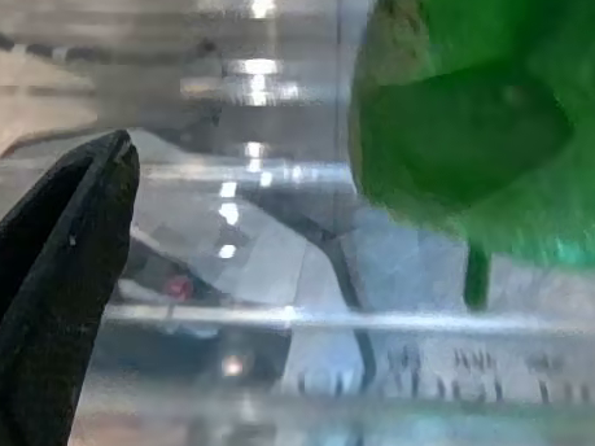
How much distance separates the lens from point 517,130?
15.8cm

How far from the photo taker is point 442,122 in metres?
0.163

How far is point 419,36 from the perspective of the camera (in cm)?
16.7

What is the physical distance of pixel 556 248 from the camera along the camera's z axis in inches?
6.44

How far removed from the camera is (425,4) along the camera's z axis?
0.168 meters

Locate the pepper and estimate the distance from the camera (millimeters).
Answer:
[511, 74], 157 millimeters

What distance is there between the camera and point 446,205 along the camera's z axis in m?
0.168

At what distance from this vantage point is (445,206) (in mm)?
168
